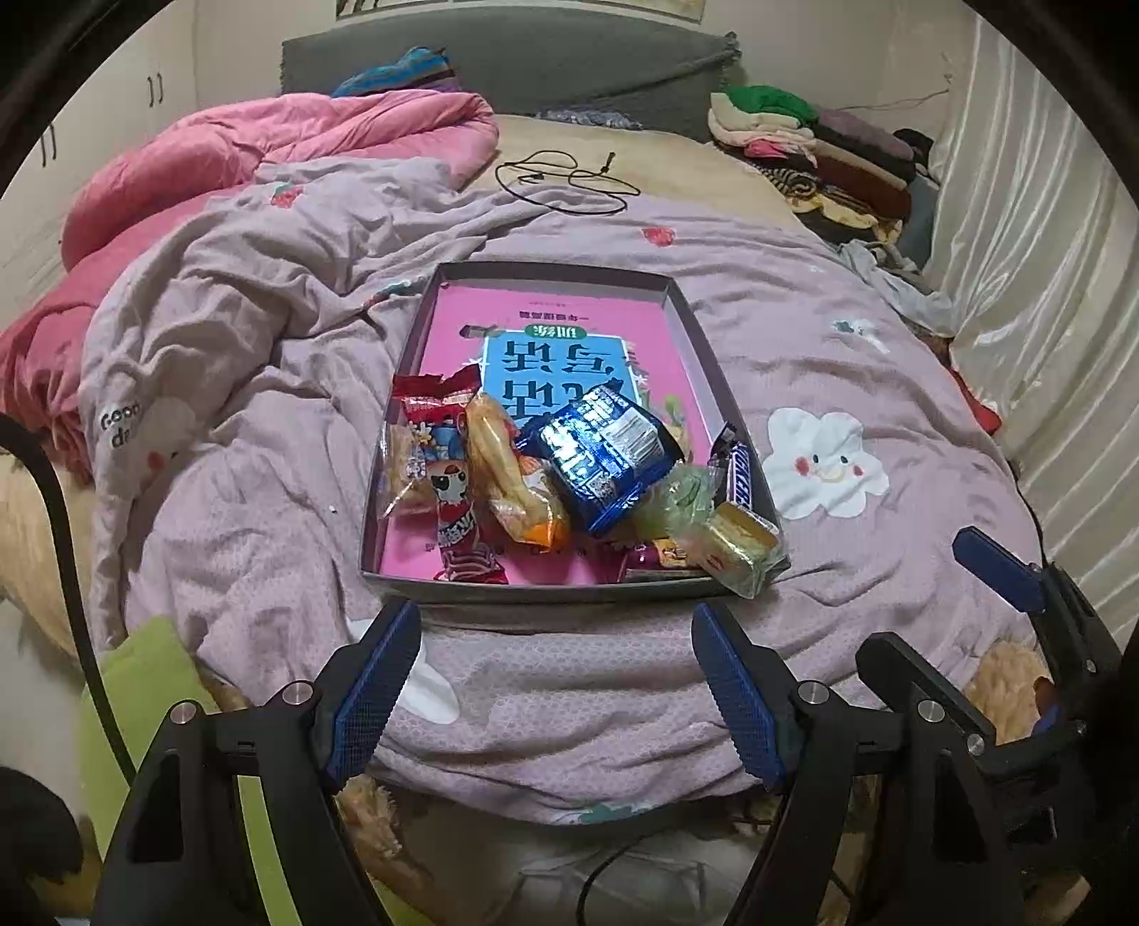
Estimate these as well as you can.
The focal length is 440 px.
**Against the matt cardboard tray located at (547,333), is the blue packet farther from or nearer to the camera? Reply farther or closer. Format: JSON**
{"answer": "closer"}

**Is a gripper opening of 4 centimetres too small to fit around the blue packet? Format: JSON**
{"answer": true}

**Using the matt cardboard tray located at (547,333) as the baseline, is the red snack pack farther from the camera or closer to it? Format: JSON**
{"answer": "closer"}

